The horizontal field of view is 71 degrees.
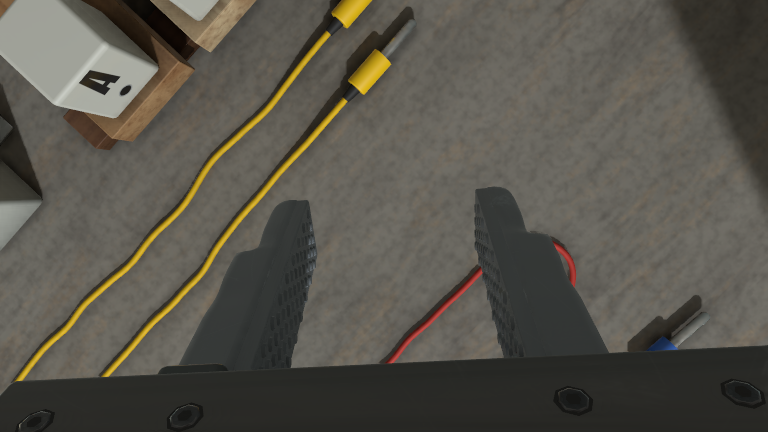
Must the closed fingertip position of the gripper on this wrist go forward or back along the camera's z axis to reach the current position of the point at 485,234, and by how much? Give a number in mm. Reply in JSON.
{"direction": "back", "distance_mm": 28}

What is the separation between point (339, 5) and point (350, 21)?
12mm

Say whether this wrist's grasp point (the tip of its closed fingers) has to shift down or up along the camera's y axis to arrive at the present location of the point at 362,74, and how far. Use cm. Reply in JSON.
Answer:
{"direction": "up", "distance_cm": 9.1}

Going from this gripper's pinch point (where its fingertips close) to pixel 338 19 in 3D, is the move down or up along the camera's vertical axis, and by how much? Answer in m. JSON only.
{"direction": "up", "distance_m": 0.126}

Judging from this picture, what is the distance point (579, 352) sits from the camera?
0.093 m

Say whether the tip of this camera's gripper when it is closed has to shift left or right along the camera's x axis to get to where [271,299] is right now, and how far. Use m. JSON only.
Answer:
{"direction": "left", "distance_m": 0.027}

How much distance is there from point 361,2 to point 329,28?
0.026m

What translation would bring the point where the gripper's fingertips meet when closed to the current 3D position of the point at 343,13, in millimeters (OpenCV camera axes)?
(-28, -128, 170)

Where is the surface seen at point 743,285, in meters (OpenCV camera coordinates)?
(0.231, 0.045, 0.344)

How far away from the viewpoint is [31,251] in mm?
368

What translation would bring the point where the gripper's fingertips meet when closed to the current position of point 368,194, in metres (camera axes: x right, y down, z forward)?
(-0.013, -0.016, 0.190)

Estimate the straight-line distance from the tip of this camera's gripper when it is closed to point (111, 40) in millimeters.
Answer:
196

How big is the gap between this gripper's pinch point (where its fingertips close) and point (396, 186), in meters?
0.190

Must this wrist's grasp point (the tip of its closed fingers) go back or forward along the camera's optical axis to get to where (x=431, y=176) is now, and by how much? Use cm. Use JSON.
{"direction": "forward", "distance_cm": 18.7}

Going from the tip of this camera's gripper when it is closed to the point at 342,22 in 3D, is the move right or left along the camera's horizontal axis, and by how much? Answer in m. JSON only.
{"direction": "left", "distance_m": 0.029}

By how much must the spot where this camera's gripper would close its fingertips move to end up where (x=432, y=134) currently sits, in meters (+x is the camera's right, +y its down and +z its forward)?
(0.029, -0.055, 0.185)

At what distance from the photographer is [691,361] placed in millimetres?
72

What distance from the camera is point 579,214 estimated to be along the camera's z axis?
1.138ft

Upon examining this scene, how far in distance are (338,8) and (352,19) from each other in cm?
1.1

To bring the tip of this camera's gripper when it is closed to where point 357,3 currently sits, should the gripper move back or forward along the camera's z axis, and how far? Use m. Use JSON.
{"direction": "forward", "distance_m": 0.170}
